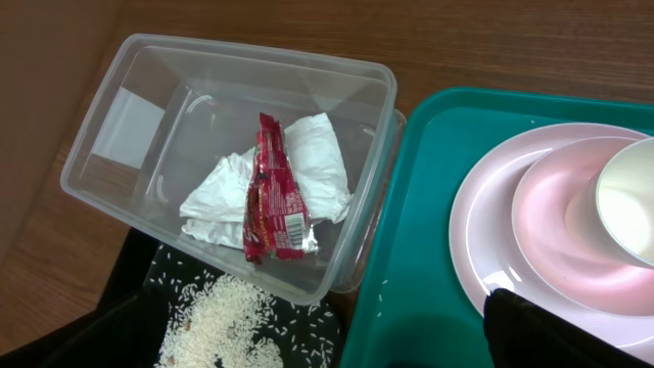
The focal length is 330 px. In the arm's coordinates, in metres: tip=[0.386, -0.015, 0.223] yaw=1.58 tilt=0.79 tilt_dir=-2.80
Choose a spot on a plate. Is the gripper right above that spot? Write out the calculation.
Plate: at (492, 267)
Where the gripper would land: (404, 288)
Offset right in the image: about 0.073 m
Offset up in the image: about 0.017 m
Image right, in the arm's axes = (cos(yaw), sin(yaw)) = (cos(1.58), sin(1.58)) = (-0.009, 1.000)
Image up, in the arm's axes = (-sin(yaw), cos(yaw)) = (-1.000, -0.009)
Move = offset right * image right + offset up * image up = 0.073 * (-0.009, 1.000) + 0.017 * (-1.000, -0.009) = (-0.018, 0.073) m
Goal = tip + move = (0.386, -0.015) + (-0.018, 0.073) = (0.368, 0.058) m
Length of the move = sqrt((-0.018)^2 + 0.073^2) = 0.075 m
Lined up (within 0.02 m)? 0.075 >= 0.02, so no
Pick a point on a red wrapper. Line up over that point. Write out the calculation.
Red wrapper: at (276, 224)
Where the gripper would land: (404, 288)
Offset right in the image: about -0.104 m
Offset up in the image: about 0.055 m
Image right, in the arm's axes = (cos(yaw), sin(yaw)) = (cos(1.58), sin(1.58)) = (-0.009, 1.000)
Image up, in the arm's axes = (-sin(yaw), cos(yaw)) = (-1.000, -0.009)
Move = offset right * image right + offset up * image up = -0.104 * (-0.009, 1.000) + 0.055 * (-1.000, -0.009) = (-0.054, -0.104) m
Goal = tip + move = (0.386, -0.015) + (-0.054, -0.104) = (0.332, -0.119) m
Length of the move = sqrt((-0.054)^2 + (-0.104)^2) = 0.117 m
Lined up already (within 0.02 m)? 0.117 >= 0.02, so no
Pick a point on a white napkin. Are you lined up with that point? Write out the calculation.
White napkin: at (215, 204)
Where the gripper would land: (404, 288)
Offset right in the image: about -0.167 m
Offset up in the image: about 0.076 m
Image right, in the arm's axes = (cos(yaw), sin(yaw)) = (cos(1.58), sin(1.58)) = (-0.009, 1.000)
Image up, in the arm's axes = (-sin(yaw), cos(yaw)) = (-1.000, -0.009)
Move = offset right * image right + offset up * image up = -0.167 * (-0.009, 1.000) + 0.076 * (-1.000, -0.009) = (-0.074, -0.168) m
Goal = tip + move = (0.386, -0.015) + (-0.074, -0.168) = (0.312, -0.183) m
Length of the move = sqrt((-0.074)^2 + (-0.168)^2) = 0.184 m
Lined up (within 0.02 m)? 0.184 >= 0.02, so no
